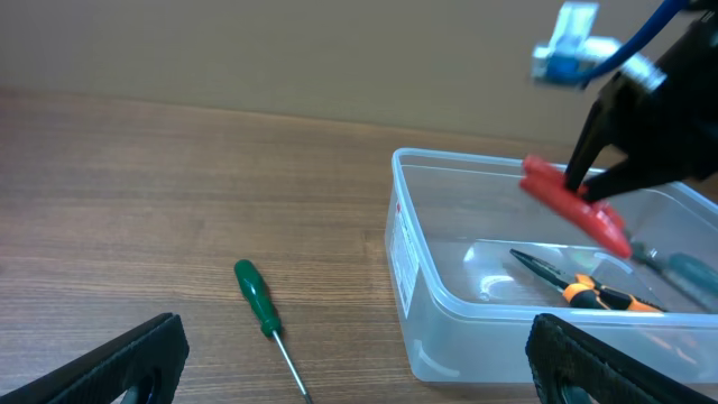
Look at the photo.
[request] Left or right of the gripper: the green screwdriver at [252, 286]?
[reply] The answer is left.
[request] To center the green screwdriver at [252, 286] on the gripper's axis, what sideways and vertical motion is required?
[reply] It's 8.4 cm to the left and 11.2 cm down in the gripper's frame.
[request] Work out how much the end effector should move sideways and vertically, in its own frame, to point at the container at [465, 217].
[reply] The in-plane displacement from the gripper axis to the container at [465, 217] amounts to 10.8 cm to the right and 10.7 cm down.
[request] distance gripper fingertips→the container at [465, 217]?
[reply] 30.3 cm away.
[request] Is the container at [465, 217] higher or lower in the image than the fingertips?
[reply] In the image, the container at [465, 217] appears higher than the fingertips.
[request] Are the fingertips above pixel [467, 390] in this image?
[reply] Yes.
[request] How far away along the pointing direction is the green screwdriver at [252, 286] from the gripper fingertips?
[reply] 15.6 cm.
